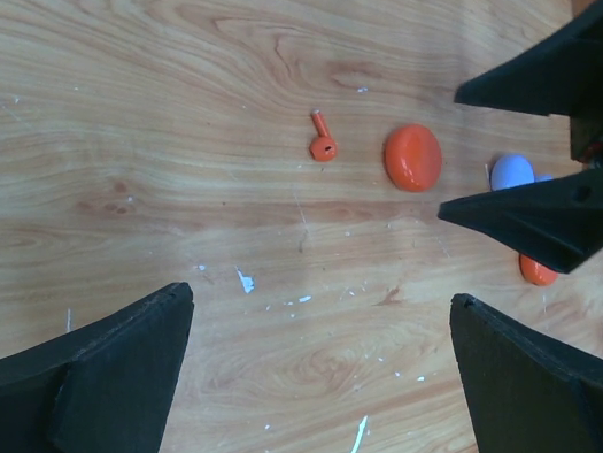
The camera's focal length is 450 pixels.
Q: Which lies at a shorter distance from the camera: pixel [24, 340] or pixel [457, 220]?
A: Pixel [24, 340]
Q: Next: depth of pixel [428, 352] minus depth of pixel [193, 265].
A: About 98 mm
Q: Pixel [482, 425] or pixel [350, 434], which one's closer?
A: Pixel [482, 425]
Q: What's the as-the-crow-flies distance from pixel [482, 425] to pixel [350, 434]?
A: About 203 mm
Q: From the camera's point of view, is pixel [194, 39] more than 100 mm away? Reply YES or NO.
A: YES
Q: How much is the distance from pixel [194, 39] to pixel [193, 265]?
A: About 124 mm
